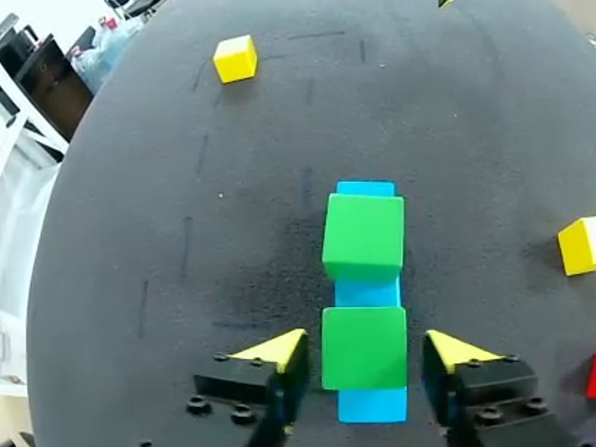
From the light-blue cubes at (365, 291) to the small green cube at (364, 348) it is 0.041 m.
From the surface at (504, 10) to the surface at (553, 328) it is 0.389 m.
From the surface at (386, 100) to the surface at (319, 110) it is 0.052 m.
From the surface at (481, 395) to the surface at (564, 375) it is 0.130 m.
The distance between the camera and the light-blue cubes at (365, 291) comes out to 0.134 m.
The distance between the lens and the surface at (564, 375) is 0.112 m.
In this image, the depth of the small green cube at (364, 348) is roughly 0.095 m.
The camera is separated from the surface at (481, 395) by 0.060 m.
